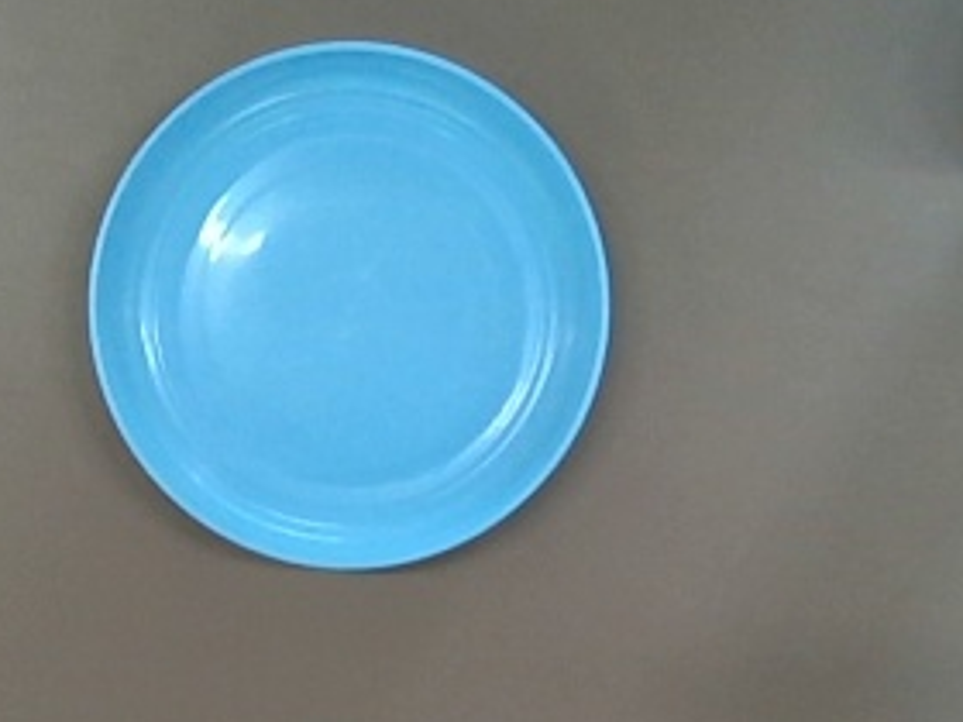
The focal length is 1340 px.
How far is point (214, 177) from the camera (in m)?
0.520
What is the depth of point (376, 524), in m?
0.535
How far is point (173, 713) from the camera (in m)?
0.558
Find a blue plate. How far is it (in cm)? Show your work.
Location: (349, 259)
Edges: (349, 46), (349, 569)
Size in pixels = 569 - 46 = 523 px
Physical size: about 20.2 cm
Depth = focal length * physical size / size in pixels = 1340 * 20.2 / 523 = 51.8 cm
